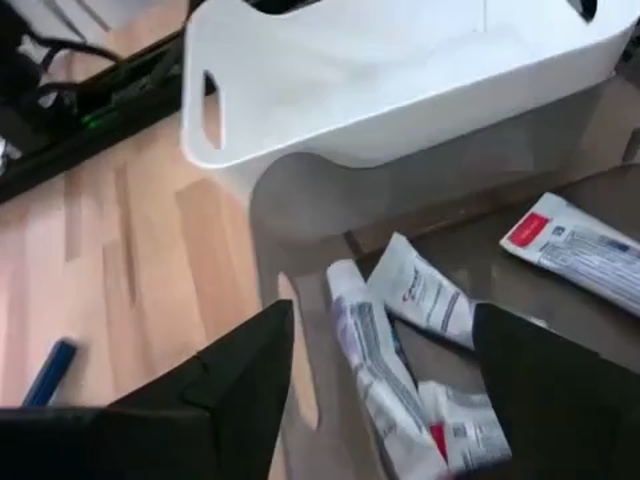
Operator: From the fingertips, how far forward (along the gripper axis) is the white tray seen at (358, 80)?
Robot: About 21.7 cm, forward only.
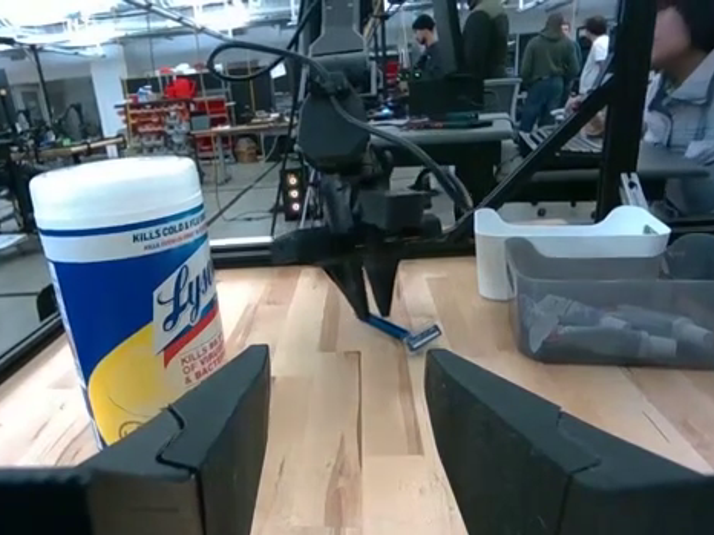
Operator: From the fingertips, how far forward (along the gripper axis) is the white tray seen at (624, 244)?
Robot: About 32.7 cm, forward only.
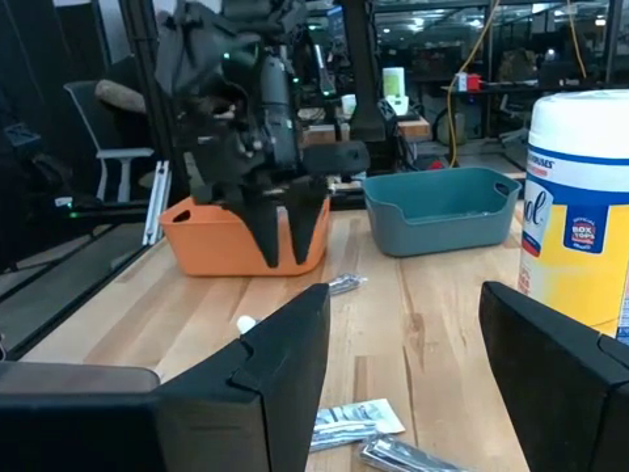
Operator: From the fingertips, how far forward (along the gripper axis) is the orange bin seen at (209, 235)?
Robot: About 36.7 cm, forward only.
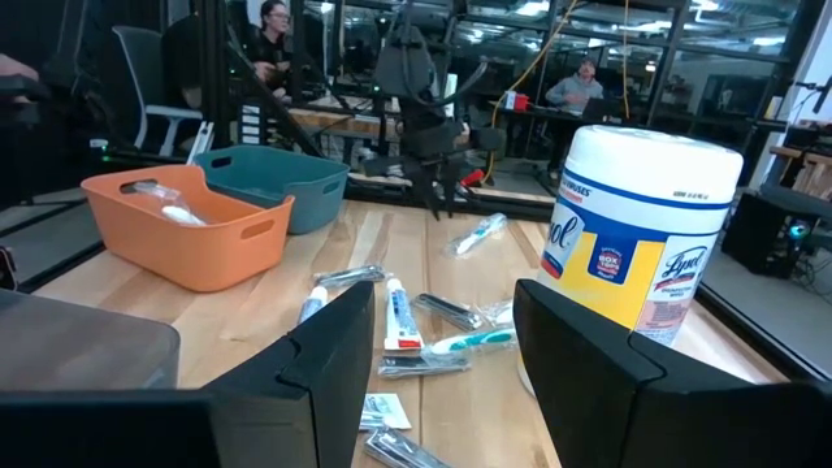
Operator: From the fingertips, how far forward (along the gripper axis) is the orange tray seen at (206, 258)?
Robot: About 27.2 cm, forward only.
